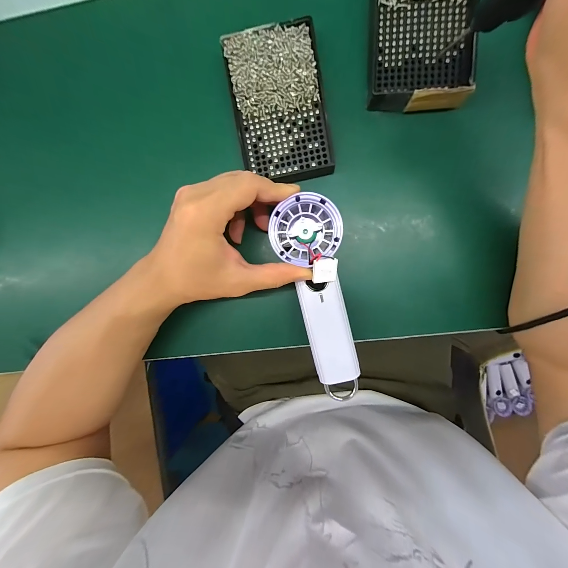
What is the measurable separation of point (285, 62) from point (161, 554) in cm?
44.2

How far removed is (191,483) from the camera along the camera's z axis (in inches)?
11.10

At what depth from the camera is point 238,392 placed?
0.462m

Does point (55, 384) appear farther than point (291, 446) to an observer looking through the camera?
No

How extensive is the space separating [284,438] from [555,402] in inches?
11.30

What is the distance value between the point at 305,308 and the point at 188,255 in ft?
0.377

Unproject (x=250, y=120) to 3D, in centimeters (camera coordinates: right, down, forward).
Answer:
(-3.3, -16.2, 25.5)

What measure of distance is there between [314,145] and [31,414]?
1.264 feet

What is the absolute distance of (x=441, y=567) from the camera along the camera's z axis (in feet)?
0.600

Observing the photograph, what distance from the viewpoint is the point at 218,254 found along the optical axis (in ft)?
0.636

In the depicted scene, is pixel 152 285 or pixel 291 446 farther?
pixel 291 446

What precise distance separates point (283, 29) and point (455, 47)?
157 mm

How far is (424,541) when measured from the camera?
20.2 cm

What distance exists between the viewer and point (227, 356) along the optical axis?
0.450m

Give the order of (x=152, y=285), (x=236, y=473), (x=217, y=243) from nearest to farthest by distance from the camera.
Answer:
(x=217, y=243), (x=152, y=285), (x=236, y=473)

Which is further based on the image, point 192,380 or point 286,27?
point 192,380

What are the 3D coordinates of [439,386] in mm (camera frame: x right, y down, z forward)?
(268, 176, 443)

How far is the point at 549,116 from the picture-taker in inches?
6.30

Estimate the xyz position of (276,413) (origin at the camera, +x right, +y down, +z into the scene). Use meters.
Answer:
(-0.013, 0.205, 0.407)

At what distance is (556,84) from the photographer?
14.9 cm

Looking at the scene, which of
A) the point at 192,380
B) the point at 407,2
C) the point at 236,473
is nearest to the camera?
the point at 407,2

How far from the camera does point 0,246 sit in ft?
1.149

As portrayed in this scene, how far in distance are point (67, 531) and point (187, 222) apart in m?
0.264
